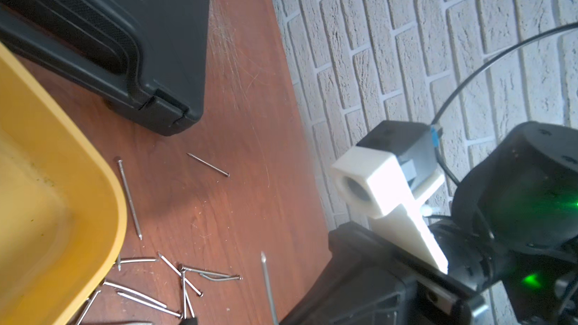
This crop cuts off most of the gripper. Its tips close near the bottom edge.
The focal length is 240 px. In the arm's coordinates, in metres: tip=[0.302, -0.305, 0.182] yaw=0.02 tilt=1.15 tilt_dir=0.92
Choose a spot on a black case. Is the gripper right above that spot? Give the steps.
Black case: pixel (114, 29)
Spot straight below the gripper: (88, 301)
Offset right in the picture ≈ -0.040 m (measured in the arm's xy plane; from this camera angle, the point appears right of the landing spot)
Offset up in the picture ≈ 0.187 m
Picture right, in the arm's axes = (cos(yaw), sin(yaw)) = (cos(0.02), sin(0.02)) = (1.000, 0.020)
Picture up, in the arm's axes = (-sin(yaw), cos(yaw)) = (-0.020, 1.000)
Move = offset right × picture right + offset up × picture up = -0.040 × (1.000, 0.020) + 0.187 × (-0.020, 1.000) = (-0.044, 0.186) m
Target = tip + move = (0.302, -0.305) + (-0.044, 0.186) = (0.258, -0.119) m
Distance to move = √((-0.044)² + 0.186²) = 0.191 m
Lined up (within 0.02 m)? 0.191 ≥ 0.02, so no
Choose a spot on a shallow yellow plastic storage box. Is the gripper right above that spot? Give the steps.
Shallow yellow plastic storage box: pixel (24, 212)
Spot straight below the gripper: (88, 301)
Offset right in the picture ≈ -0.051 m
Offset up in the picture ≈ 0.057 m
Picture right, in the arm's axes = (cos(yaw), sin(yaw)) = (cos(0.02), sin(0.02)) = (1.000, 0.020)
Picture up, in the arm's axes = (-sin(yaw), cos(yaw)) = (-0.020, 1.000)
Move = offset right × picture right + offset up × picture up = -0.051 × (1.000, 0.020) + 0.057 × (-0.020, 1.000) = (-0.052, 0.056) m
Target = tip + move = (0.302, -0.305) + (-0.052, 0.056) = (0.250, -0.249) m
Distance to move = √((-0.052)² + 0.056²) = 0.076 m
Lined up (within 0.02 m)? 0.076 ≥ 0.02, so no
